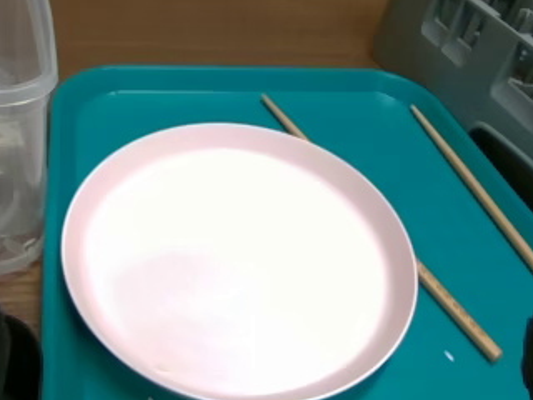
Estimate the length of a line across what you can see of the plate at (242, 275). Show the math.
True span: about 18.0 cm
Opposite edges: (64, 265), (415, 265)
Span in pixels = 415 - 64 = 351 px
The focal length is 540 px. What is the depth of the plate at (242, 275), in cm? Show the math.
Depth = focal length * true span / span in pixels = 540 * 18.0 / 351 = 27.7 cm
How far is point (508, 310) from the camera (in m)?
0.305
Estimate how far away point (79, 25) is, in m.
0.467
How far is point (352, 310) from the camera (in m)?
0.280
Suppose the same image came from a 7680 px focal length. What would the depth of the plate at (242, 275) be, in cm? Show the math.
Depth = focal length * true span / span in pixels = 7680 * 18.0 / 351 = 393.8 cm
